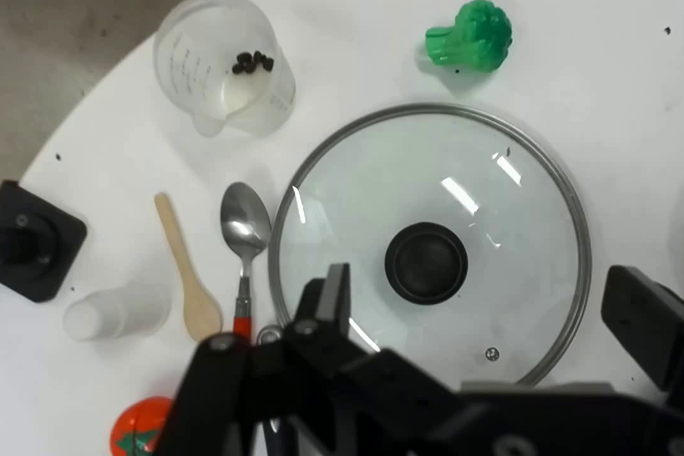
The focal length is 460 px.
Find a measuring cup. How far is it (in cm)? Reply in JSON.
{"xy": [227, 63], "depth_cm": 38.4}
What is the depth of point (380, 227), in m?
0.377
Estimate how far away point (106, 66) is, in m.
1.195
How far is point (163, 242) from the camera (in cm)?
39.4
